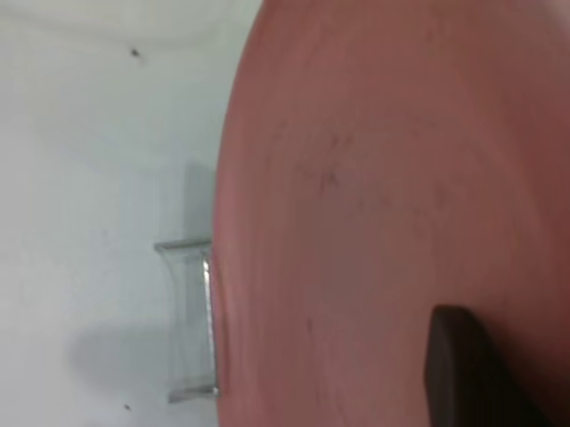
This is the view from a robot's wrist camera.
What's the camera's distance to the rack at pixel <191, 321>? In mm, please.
Looks like 320 mm.
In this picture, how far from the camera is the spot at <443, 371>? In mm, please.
108 mm.
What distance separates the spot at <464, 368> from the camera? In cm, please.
Roughly 10 cm.
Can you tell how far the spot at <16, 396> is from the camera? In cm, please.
About 28 cm.
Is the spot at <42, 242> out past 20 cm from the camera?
Yes
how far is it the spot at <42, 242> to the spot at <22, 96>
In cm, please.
My estimate is 8 cm.
